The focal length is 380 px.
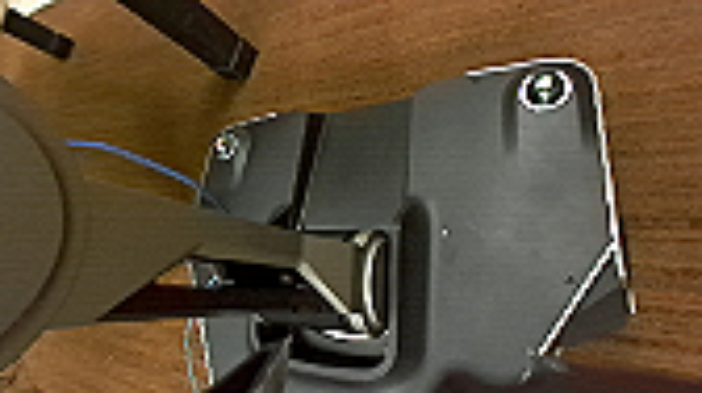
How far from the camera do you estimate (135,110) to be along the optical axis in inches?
43.05

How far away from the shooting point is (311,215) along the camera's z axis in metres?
0.608

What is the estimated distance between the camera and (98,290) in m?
0.190

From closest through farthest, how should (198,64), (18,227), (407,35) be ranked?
(18,227), (407,35), (198,64)

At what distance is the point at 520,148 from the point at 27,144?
460mm

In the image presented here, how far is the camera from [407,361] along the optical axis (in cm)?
43.3

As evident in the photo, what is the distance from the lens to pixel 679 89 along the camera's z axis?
1.649ft

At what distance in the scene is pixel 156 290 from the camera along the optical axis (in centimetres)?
24.4

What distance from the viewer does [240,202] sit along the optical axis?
0.651 metres

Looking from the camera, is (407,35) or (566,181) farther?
(407,35)

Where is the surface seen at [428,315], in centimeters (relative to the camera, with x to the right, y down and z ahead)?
(9.1, 13.9, 43.8)

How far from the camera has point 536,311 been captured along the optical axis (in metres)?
0.395

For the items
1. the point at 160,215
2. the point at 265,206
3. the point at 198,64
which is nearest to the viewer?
the point at 160,215

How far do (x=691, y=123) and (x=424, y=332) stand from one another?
43.9cm

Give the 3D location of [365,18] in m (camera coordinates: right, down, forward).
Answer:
(0.034, -0.392, 0.832)

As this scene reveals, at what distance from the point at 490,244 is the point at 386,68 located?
17.79 inches

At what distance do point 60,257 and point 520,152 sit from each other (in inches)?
17.83

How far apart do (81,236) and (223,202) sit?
0.519 meters

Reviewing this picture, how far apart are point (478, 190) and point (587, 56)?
1.006 feet

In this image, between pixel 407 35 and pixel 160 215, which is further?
pixel 407 35

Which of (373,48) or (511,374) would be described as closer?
(511,374)

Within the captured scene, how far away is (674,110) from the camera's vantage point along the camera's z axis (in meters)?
0.499

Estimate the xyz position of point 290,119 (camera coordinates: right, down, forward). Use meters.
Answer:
(-0.105, -0.136, 0.667)
